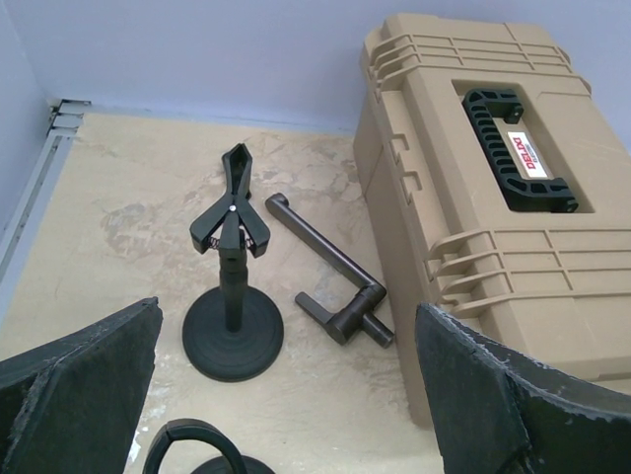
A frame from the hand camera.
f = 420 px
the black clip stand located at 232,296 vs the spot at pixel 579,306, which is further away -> the black clip stand located at 232,296
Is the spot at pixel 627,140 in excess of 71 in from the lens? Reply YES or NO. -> NO
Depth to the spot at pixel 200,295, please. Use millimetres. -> 485 mm
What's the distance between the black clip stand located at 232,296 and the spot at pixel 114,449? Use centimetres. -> 26.7 cm
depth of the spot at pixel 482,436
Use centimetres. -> 9.2 cm
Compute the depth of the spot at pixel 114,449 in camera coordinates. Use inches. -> 4.3 in
